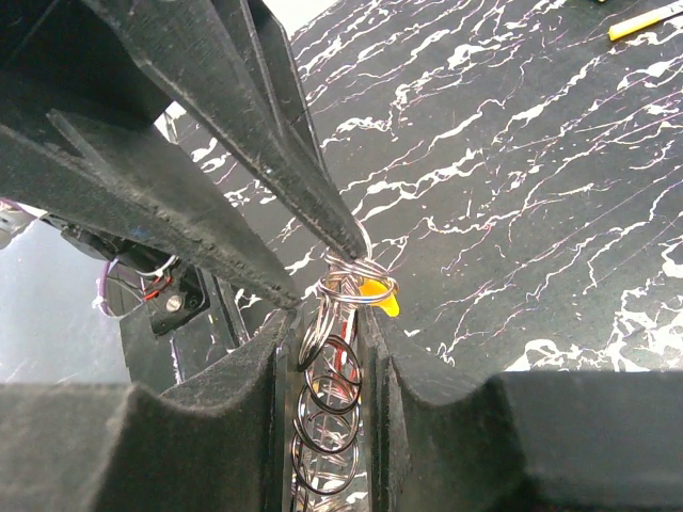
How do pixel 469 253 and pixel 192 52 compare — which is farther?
pixel 469 253

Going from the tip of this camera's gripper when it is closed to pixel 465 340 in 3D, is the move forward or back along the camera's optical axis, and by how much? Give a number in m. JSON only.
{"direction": "forward", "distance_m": 0.174}

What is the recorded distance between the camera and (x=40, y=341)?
1.697 ft

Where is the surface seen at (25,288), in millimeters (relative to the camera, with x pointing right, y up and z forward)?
(-446, -40, 584)

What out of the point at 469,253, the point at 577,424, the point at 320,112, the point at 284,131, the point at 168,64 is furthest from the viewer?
the point at 320,112

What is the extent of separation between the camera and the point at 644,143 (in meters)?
0.343

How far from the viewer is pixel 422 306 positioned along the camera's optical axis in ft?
1.147

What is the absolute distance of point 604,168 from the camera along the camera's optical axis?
1.137 ft

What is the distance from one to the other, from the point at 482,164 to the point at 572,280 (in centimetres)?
13.7

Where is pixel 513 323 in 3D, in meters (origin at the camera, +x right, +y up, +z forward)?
(0.130, -0.048, 0.316)

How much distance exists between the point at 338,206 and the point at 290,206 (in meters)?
0.014

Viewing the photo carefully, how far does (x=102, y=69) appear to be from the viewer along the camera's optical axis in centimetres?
10.9

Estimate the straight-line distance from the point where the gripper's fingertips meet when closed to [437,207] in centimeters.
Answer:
26.7

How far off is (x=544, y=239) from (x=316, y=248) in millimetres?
207

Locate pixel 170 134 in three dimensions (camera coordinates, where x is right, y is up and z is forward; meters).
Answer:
(-0.257, 0.187, 0.623)

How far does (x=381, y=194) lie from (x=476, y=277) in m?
0.132

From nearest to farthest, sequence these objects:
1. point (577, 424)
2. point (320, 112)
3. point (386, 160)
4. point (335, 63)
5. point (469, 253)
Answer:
point (577, 424)
point (469, 253)
point (386, 160)
point (320, 112)
point (335, 63)

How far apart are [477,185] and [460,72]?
0.158 metres

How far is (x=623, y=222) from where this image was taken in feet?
1.049

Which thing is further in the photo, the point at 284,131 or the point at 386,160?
the point at 386,160

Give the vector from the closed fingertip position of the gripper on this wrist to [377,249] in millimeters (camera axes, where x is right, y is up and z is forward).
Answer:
(41, 27, 243)

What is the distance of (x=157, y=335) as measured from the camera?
444mm

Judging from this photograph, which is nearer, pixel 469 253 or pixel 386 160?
pixel 469 253

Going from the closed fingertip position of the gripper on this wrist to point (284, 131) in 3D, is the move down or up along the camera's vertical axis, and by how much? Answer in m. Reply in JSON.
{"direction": "up", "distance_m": 0.049}

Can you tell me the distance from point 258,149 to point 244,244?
3.4 cm

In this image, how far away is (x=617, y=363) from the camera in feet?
0.914

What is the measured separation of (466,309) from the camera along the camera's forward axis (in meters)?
0.334
